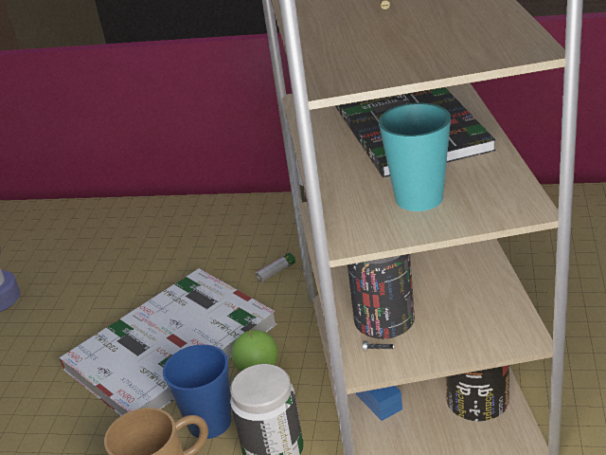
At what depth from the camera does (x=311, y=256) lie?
108.6 cm

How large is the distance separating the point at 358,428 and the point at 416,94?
0.399m

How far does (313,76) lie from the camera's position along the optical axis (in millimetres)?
754

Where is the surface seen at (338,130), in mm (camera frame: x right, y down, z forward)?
(40, -110, 1008)

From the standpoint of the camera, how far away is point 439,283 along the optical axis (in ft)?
3.317

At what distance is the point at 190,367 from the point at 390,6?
0.502 m

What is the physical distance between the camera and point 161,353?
119.0 cm

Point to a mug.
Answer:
(151,433)

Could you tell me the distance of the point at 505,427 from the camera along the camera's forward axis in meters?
1.031

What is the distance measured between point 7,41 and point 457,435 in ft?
6.525

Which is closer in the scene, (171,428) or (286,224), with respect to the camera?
(171,428)

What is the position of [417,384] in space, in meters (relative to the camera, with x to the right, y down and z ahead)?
(0.142, 0.195, 1.107)

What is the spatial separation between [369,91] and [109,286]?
77.2 centimetres

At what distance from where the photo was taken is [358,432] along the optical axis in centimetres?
105.3

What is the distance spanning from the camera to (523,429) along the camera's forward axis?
3.364 ft

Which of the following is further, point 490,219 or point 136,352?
point 136,352

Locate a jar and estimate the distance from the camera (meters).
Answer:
(383, 296), 0.905 meters

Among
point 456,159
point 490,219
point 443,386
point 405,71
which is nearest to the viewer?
point 405,71

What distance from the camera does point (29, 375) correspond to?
122.2 cm
